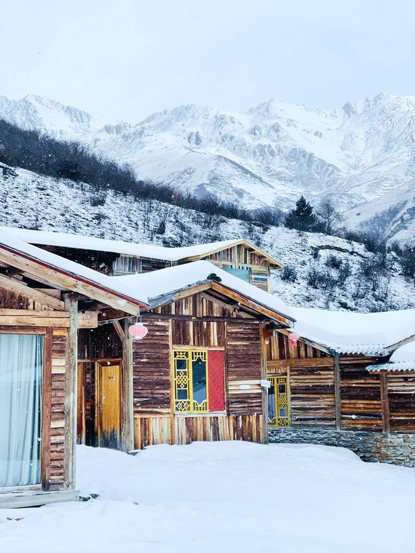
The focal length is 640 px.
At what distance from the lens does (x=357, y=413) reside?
1878 centimetres

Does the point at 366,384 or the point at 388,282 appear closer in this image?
the point at 366,384

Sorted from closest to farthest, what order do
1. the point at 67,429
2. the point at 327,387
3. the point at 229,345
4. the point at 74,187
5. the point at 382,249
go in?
the point at 67,429 < the point at 229,345 < the point at 327,387 < the point at 74,187 < the point at 382,249

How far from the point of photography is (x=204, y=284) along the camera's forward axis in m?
15.6

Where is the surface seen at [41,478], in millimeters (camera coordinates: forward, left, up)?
(8828, 2292, -2779)

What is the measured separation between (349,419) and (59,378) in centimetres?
1197

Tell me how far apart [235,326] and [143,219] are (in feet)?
89.3

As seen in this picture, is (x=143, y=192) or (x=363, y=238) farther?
(x=363, y=238)

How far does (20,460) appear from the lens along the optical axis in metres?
8.66

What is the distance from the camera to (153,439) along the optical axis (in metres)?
14.8

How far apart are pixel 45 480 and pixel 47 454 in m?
0.35

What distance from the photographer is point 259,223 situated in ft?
169

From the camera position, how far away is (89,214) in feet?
131

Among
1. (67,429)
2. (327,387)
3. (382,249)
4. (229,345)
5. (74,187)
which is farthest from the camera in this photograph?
(382,249)

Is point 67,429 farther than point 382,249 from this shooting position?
No

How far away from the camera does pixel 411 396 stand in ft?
57.7

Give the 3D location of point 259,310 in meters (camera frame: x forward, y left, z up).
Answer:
(16.17, -1.32, -0.87)

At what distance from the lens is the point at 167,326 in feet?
50.6

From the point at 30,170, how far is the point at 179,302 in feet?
98.0

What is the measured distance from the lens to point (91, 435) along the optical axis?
16094mm

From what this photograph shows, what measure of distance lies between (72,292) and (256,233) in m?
40.0

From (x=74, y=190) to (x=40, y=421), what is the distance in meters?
35.2

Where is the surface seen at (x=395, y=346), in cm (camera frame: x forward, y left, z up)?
(1805, -529, -197)
